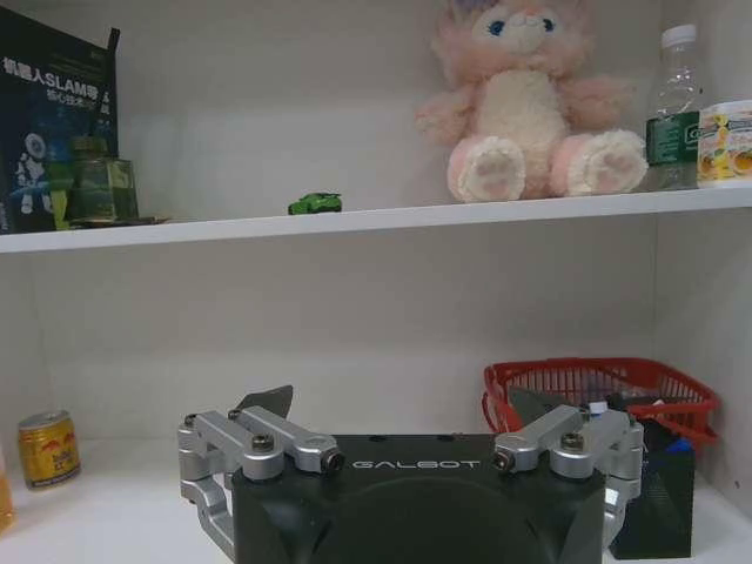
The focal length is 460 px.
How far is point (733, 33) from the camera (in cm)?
47.1
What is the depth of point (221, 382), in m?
0.73
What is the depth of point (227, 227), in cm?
45.1
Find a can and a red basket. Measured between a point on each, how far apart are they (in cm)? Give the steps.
Can: at (48, 445), depth ≈ 61.6 cm
Red basket: at (583, 381), depth ≈ 66.9 cm
Offset in the image plane ≈ 74.5 cm
Depth offset = 66.9 - 61.6 = 5.3 cm
Distance = √(offset in the image plane² + depth offset²) = √(74.5² + 5.3²) = 74.7 cm
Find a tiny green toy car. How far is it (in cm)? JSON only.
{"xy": [320, 202], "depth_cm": 50.1}
